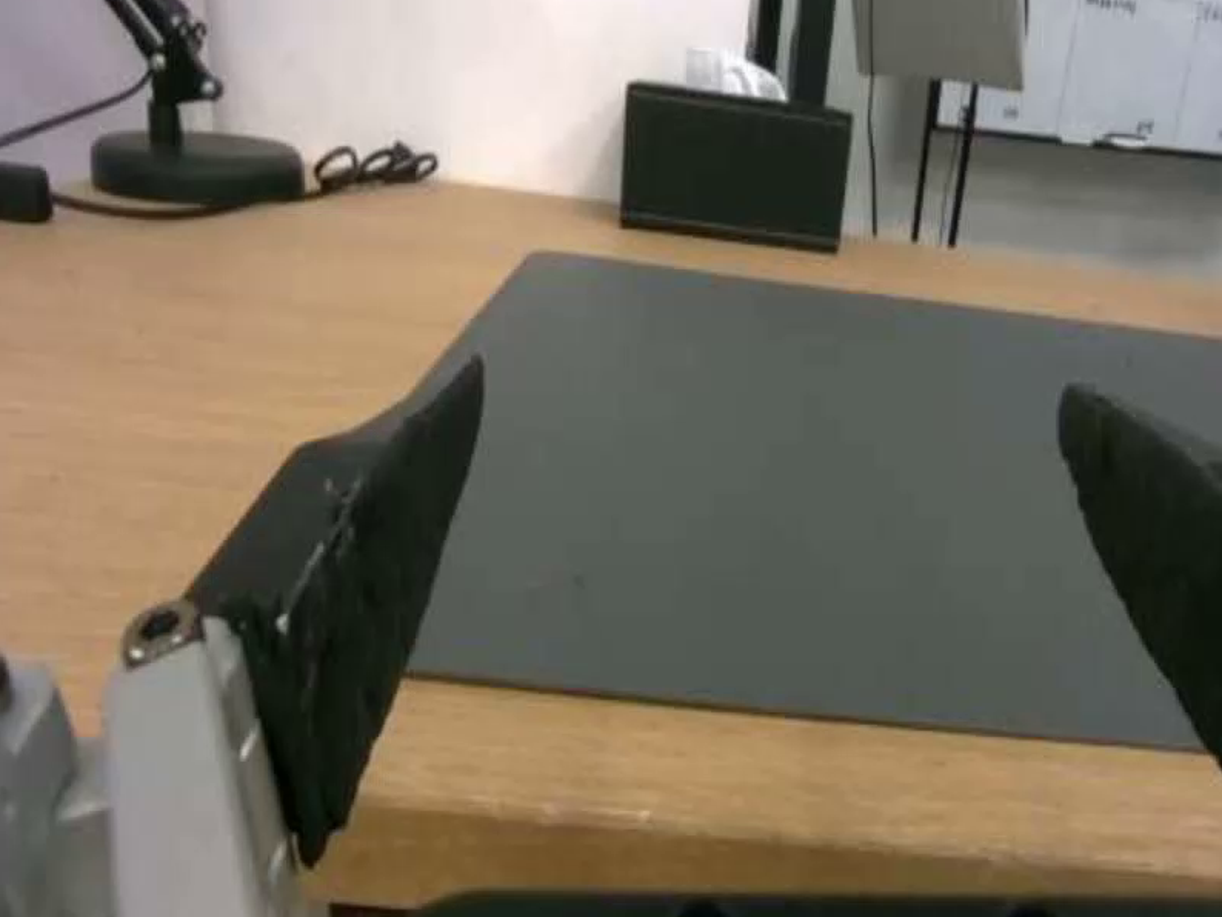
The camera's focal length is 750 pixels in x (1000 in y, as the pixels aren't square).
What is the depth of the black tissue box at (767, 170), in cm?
67.6
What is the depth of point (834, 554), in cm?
26.9
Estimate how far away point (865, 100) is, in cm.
287.3
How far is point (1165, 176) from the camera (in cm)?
302.8
